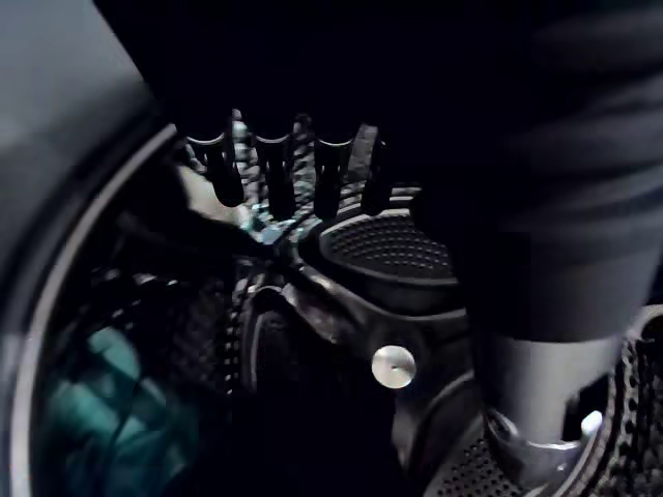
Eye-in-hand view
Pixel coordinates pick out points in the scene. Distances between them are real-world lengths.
| the spot at (510, 460)–the spot at (635, 408) distance | 42cm |
| camera-to-spot at (77, 81) distance | 13cm |
| the spot at (510, 460) depth from viewpoint | 10cm |
| the spot at (103, 32) distance from the spot at (646, 273) | 20cm |
